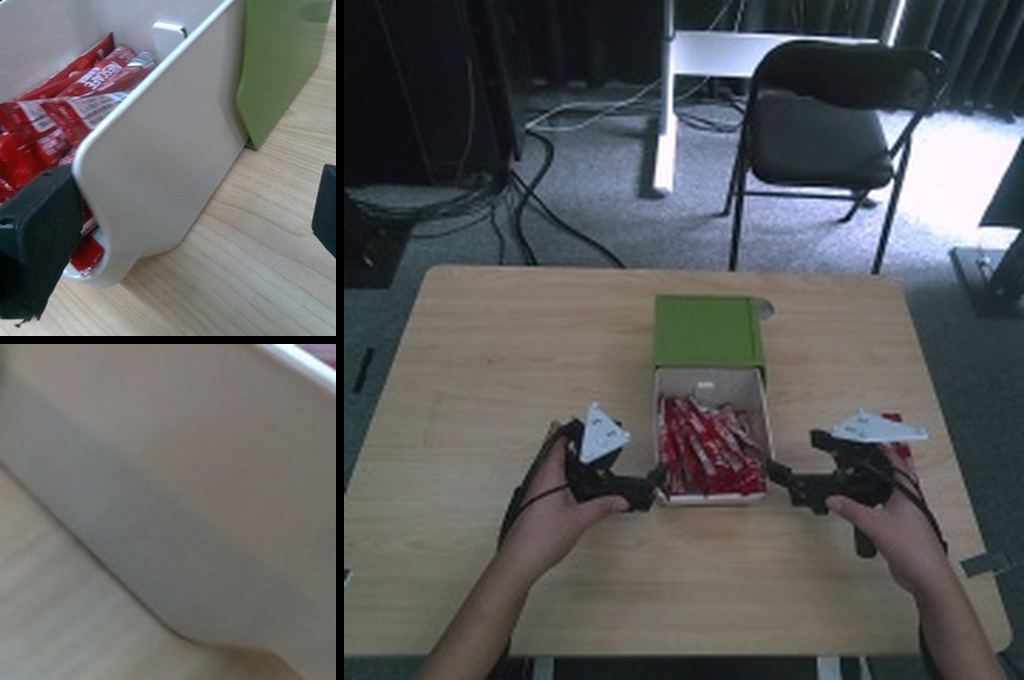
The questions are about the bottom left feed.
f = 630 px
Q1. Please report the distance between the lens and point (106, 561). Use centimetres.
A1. Roughly 18.8 cm from the viewpoint.

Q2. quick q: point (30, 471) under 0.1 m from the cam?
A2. no

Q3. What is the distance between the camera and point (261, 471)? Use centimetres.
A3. 9.1 cm.

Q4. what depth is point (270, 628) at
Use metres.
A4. Point (270, 628) sits about 0.139 m away.

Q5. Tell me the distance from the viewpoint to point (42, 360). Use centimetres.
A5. Close to 13.7 cm.

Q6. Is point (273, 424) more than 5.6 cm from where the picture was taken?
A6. yes

